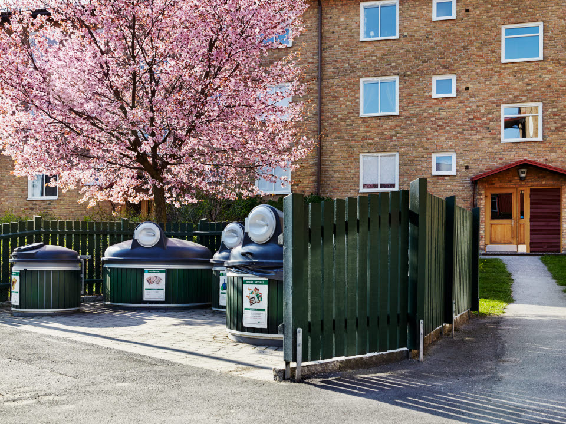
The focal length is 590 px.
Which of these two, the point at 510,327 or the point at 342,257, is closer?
the point at 342,257

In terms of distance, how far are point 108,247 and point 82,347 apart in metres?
4.76

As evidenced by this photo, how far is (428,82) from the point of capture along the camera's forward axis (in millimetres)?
23656

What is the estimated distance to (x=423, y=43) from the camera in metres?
23.8

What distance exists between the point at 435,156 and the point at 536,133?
3885 millimetres

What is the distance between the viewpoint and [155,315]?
10.3 m

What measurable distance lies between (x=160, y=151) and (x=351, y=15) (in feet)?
43.2

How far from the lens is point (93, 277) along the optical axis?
1282 cm

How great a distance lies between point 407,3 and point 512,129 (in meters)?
6.63

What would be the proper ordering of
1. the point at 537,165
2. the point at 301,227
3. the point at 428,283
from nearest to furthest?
the point at 301,227
the point at 428,283
the point at 537,165

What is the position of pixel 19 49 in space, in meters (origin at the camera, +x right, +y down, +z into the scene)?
(-6.86, -4.24, 15.45)

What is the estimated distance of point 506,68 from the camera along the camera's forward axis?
904 inches

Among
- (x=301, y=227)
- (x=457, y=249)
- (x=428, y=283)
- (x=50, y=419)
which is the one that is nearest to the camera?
(x=50, y=419)

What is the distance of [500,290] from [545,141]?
36.8 feet

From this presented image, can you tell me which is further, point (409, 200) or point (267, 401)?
point (409, 200)

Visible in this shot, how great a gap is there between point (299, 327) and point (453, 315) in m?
3.49

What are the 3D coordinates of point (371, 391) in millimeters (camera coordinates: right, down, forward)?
(769, 1561, 5137)

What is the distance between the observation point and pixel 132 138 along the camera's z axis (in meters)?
15.3

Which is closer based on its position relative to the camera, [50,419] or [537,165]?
[50,419]

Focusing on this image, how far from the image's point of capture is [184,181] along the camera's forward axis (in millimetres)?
16922

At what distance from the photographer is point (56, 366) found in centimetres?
601

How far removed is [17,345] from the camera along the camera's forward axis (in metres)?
7.19

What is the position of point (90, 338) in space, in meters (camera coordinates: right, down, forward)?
(-2.54, 1.67, 7.80)
